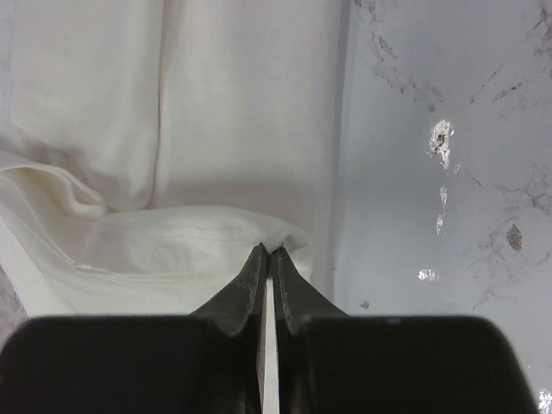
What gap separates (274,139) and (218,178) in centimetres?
3.8

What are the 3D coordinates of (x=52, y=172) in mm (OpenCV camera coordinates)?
(-139, -22, 209)

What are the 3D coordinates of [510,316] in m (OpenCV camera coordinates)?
(0.116, 0.053, 0.163)

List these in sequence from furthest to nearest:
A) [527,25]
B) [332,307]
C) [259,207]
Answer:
1. [259,207]
2. [527,25]
3. [332,307]

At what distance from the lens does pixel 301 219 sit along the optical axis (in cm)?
17.5

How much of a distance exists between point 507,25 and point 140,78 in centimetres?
15.7

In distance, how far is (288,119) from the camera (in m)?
0.156

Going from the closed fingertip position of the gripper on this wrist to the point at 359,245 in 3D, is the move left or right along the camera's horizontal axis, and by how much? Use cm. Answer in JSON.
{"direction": "right", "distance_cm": 4.6}

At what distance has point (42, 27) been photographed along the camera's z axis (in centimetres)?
17.5

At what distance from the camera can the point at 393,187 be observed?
157 millimetres

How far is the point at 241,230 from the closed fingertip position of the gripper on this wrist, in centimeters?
2.4

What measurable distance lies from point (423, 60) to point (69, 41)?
0.566 ft

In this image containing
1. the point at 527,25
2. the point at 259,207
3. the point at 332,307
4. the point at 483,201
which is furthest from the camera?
the point at 259,207

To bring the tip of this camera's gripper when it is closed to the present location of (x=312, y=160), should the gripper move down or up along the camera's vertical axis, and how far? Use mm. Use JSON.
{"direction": "up", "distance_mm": 43}

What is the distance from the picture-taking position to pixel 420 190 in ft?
0.503

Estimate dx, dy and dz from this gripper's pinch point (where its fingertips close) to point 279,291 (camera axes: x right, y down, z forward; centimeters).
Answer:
(0.3, 0.3, -5.4)

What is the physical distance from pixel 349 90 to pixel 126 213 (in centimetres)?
14.3

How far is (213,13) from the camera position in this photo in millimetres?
146

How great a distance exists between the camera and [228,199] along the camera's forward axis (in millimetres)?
180

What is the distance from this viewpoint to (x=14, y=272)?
272mm

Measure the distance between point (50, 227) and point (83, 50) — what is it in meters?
0.111

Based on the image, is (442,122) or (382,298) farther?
(382,298)

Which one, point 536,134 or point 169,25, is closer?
point 536,134

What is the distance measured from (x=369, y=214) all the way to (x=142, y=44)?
136 millimetres

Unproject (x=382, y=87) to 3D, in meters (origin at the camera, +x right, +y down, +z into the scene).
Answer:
(0.046, -0.051, 0.141)

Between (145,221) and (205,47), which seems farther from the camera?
(145,221)

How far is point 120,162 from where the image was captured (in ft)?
0.615
